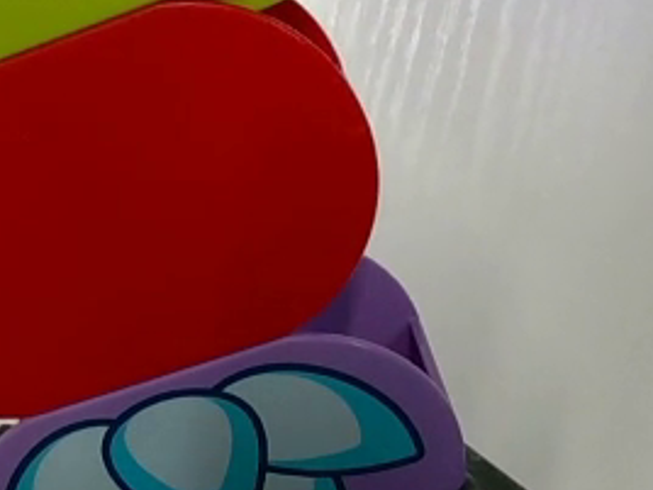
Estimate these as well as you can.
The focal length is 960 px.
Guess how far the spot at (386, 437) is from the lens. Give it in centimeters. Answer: 11.4 cm
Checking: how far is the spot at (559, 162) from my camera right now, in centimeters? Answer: 22.6 cm
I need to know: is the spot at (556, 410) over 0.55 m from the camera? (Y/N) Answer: N
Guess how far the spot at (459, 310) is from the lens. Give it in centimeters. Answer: 22.7 cm
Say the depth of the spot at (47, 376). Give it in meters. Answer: 0.107 m
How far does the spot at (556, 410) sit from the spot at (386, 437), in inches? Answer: 5.0 in
